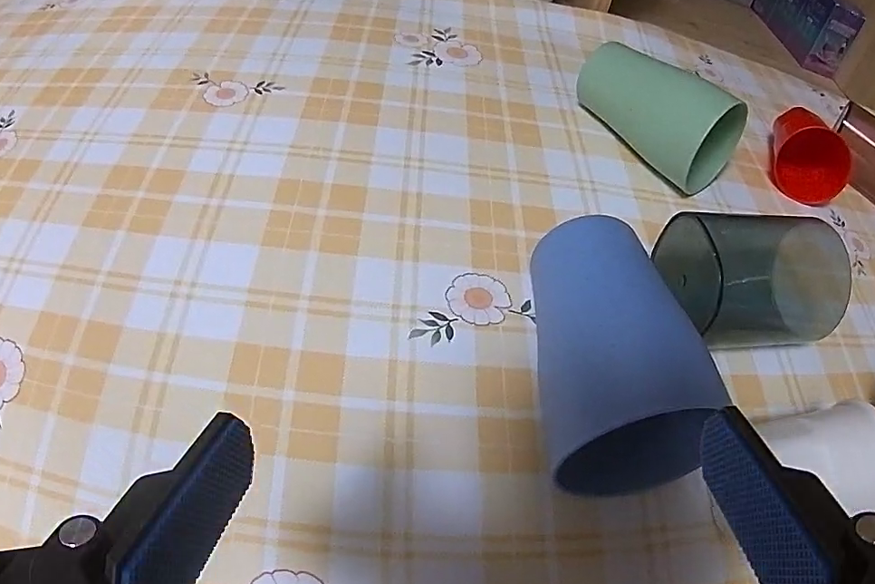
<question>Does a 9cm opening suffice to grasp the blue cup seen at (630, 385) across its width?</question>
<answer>yes</answer>
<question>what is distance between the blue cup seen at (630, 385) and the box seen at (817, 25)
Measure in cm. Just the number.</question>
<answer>72.0</answer>
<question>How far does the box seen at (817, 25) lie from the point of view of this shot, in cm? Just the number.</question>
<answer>62.5</answer>
